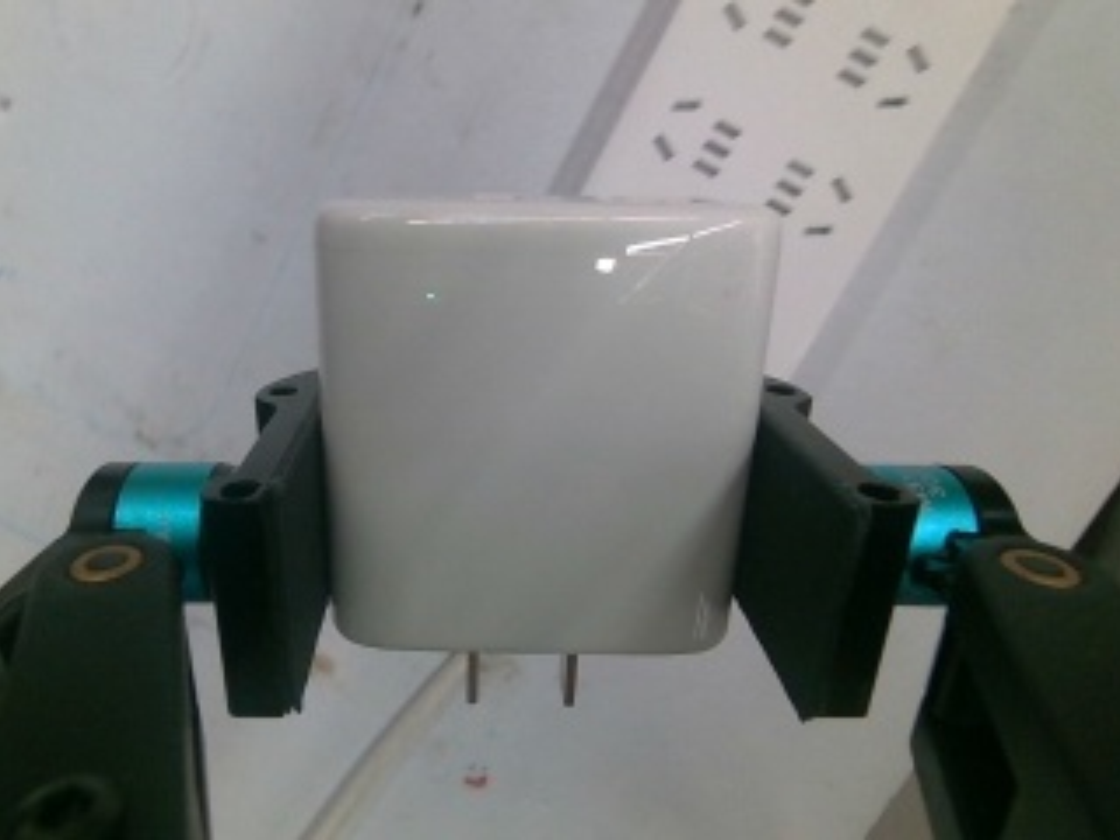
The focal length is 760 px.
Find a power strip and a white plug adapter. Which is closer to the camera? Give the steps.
Power strip: at (796, 92), depth ≈ 22.6 cm
White plug adapter: at (544, 327), depth ≈ 8.3 cm
Depths: 8.3 < 22.6
Closer: white plug adapter
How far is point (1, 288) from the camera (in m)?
0.275
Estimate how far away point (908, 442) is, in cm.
26.6
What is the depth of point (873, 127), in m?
0.226
